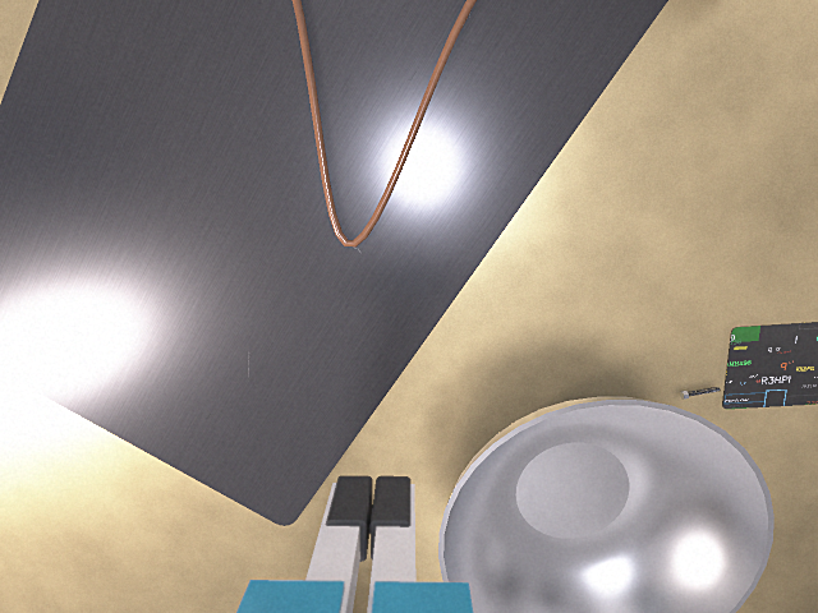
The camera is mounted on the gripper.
The TCP, moving up or down in the tool frame to center on the bowl seen at (609, 514), needs to go 11.9 cm down.
The gripper, to aim squarely at pixel (81, 298), must move in the image up.
In the photo, the bowl seen at (609, 514) is found to the right of the gripper.
The fingertips would come level with the card seen at (772, 365) after a forward move of 13.0 cm.
Between the bolt seen at (698, 392) and pixel (483, 437), my fingertips are closest to pixel (483, 437).
The gap from the gripper tips to pixel (552, 180) is around 18.7 cm.
Relative to the jaws, the side-to-side position of the card seen at (772, 365) is 23.1 cm to the right.
Relative to the jaws, the side-to-side position of pixel (81, 298) is 18.9 cm to the left.
